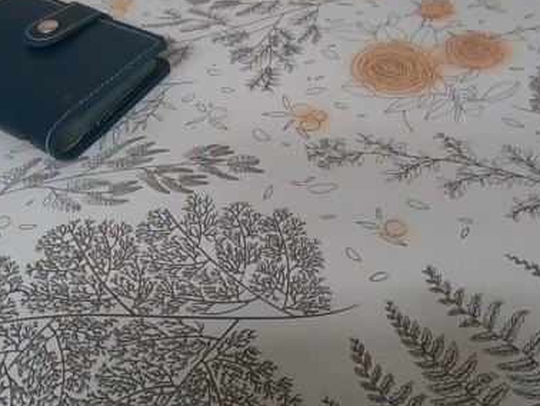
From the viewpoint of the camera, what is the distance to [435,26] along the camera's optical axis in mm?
280

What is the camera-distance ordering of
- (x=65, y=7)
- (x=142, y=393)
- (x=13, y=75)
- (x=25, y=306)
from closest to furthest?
(x=142, y=393)
(x=25, y=306)
(x=13, y=75)
(x=65, y=7)

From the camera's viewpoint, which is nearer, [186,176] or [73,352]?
[73,352]

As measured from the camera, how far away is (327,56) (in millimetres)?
268

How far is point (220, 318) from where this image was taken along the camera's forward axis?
0.603ft

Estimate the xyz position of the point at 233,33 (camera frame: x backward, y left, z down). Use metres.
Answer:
(-0.284, 0.019, -0.087)

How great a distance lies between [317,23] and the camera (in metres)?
0.286

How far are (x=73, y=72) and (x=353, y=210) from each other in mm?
133

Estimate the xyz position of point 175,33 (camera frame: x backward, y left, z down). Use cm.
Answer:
(-28.6, 4.9, -8.8)

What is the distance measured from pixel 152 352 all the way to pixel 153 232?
1.86 inches

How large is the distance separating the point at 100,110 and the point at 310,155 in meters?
0.090

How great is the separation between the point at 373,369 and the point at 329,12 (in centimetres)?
19.4

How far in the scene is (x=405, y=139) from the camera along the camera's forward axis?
23.1 centimetres

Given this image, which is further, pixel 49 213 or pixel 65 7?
pixel 65 7

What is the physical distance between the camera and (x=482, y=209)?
20.7cm

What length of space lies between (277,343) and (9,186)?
0.128 m

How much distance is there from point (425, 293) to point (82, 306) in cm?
11.5

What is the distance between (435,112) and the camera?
24.0cm

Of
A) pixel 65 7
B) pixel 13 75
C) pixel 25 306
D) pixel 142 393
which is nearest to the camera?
pixel 142 393

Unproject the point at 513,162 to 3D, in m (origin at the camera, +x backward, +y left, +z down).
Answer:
(-0.220, -0.096, -0.016)

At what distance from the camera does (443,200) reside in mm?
210

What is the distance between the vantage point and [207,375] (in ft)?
0.564

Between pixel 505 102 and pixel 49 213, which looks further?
pixel 505 102
